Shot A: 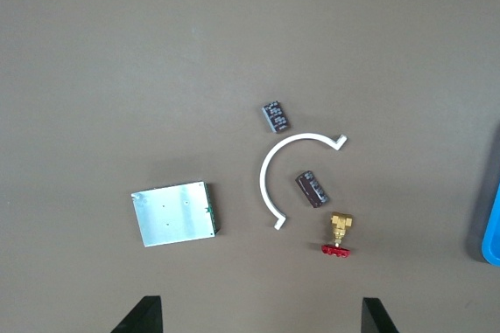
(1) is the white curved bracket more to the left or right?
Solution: Right.
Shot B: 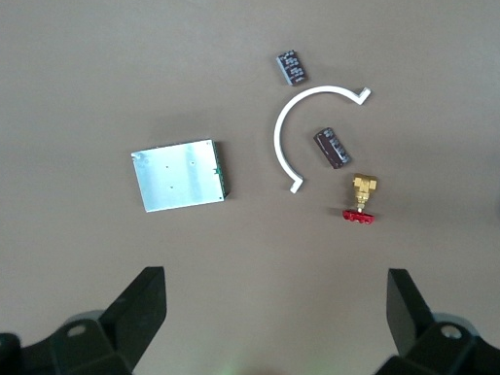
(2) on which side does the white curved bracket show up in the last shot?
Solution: Right.
